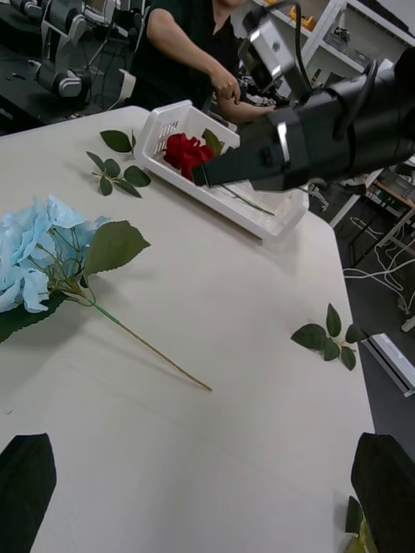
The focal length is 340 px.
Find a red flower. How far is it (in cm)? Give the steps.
Location: (181, 152)
Edges: (173, 166), (197, 139)
Span in pixels = √((197 − 173)² + (166 − 139)²) = 36 px
Real span ≈ 8.4 cm
Depth = focal length × real span ÷ span in pixels = 340 × 8.4 ÷ 36 = 79.3 cm
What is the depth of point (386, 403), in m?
1.980
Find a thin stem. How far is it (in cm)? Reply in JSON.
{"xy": [101, 309], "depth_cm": 39.2}
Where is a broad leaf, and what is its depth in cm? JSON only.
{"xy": [110, 246], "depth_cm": 36.6}
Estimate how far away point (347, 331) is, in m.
0.622
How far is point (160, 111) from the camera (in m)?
0.676
